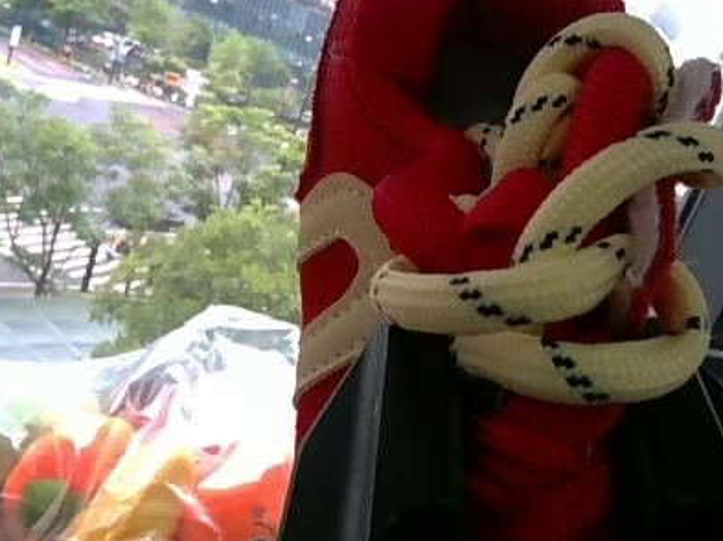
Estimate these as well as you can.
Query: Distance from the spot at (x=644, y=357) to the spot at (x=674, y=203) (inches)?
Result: It's about 0.6 inches.
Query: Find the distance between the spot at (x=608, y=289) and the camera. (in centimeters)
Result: About 6.3 centimeters from the camera.
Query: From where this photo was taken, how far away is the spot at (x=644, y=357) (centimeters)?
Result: Roughly 6.2 centimeters.
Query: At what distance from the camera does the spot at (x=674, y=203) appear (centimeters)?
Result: Maybe 6.6 centimeters.
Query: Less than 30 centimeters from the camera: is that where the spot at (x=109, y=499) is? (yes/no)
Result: no
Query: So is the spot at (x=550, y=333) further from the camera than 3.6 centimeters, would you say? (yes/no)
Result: yes
